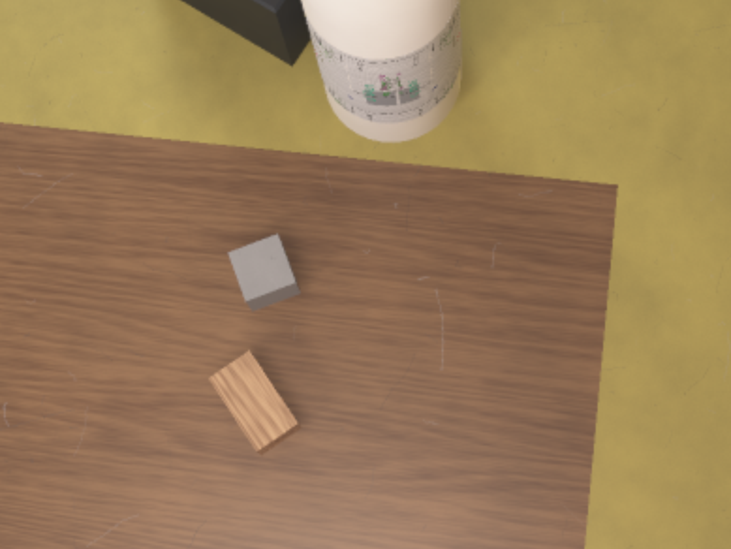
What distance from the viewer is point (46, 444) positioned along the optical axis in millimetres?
991

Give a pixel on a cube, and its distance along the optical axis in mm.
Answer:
[264, 273], 972 mm

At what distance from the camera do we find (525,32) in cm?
102.9

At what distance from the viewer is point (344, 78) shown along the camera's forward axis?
91.6 cm

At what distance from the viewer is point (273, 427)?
96.2 centimetres

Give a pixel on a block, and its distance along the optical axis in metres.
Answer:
(254, 403), 0.965 metres

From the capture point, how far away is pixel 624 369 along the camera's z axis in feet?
3.214
